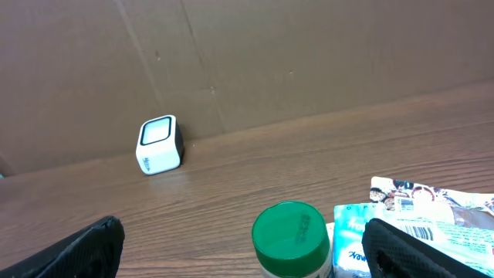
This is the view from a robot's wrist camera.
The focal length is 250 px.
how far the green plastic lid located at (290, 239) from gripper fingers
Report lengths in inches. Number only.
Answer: 5.1
